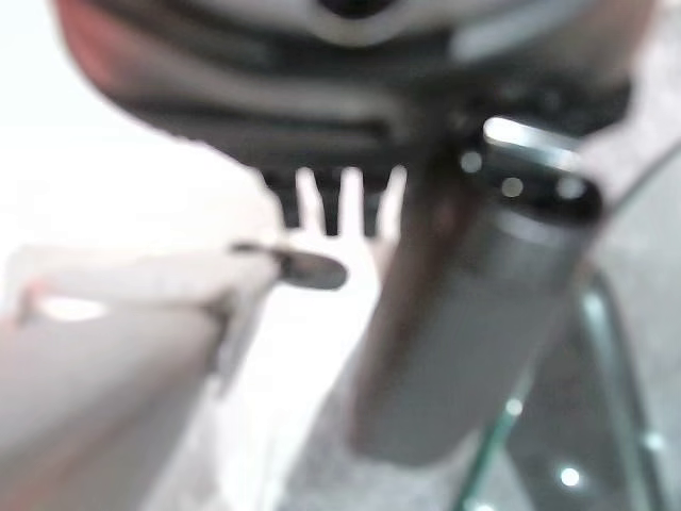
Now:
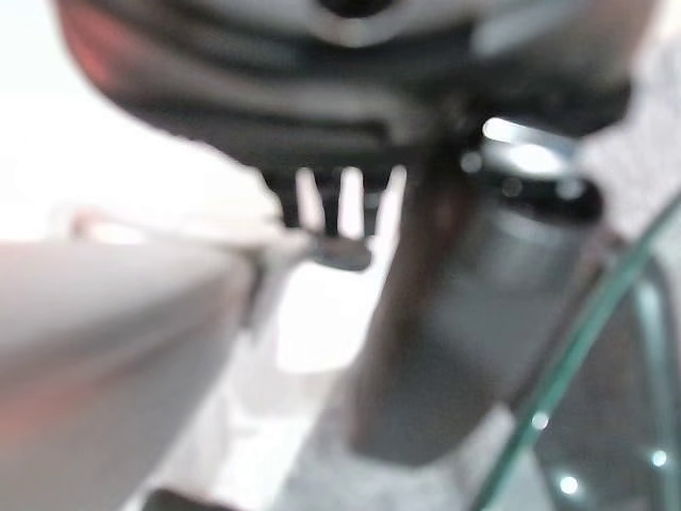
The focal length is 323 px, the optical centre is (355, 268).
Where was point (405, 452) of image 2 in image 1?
on the gripper
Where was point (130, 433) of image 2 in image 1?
out of view
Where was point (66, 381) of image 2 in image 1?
out of view
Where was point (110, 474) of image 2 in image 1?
out of view
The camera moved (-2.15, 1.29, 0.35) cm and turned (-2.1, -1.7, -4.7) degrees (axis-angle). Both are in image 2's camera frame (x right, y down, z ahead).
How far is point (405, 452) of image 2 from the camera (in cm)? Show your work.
Same point in image 1: it moves with the camera, so can't triangulate
Estimated depth ≈ 8.9 cm
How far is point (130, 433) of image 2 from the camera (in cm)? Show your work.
Same point in image 1: out of view, so can't triangulate
Estimated depth ≈ 8.3 cm
